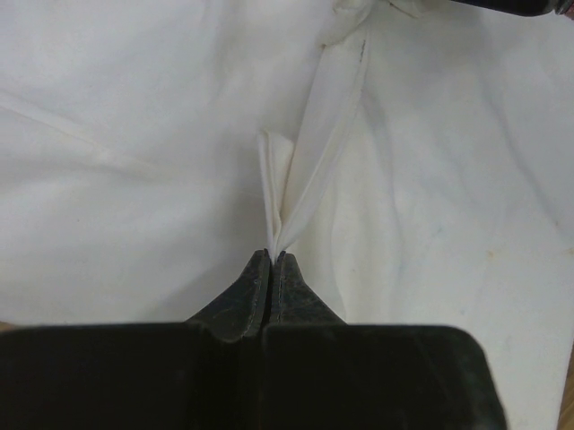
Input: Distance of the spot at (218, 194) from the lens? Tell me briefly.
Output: Roughly 7.0 inches from the viewpoint.
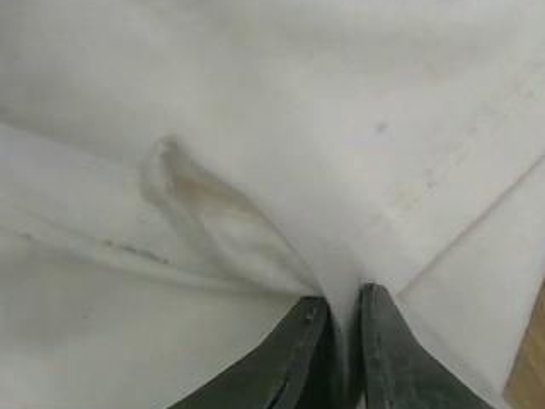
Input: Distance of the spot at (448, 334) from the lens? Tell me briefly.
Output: Roughly 6.8 inches from the viewpoint.
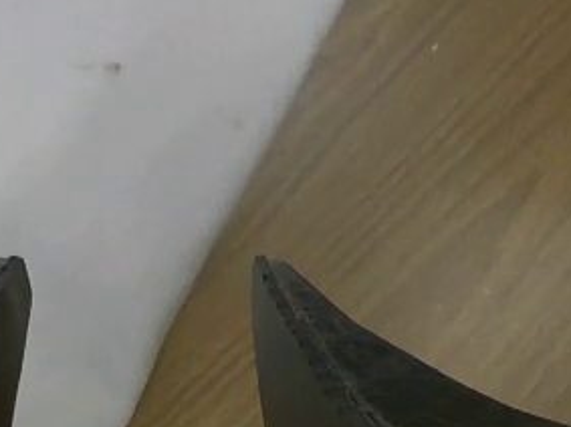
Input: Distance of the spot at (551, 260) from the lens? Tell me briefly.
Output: Roughly 10.7 inches from the viewpoint.
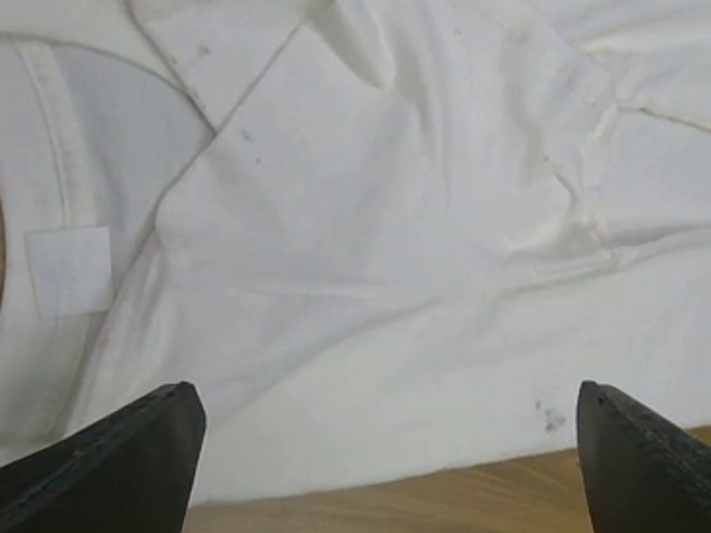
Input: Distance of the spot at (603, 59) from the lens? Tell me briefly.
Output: Roughly 15.4 inches from the viewpoint.
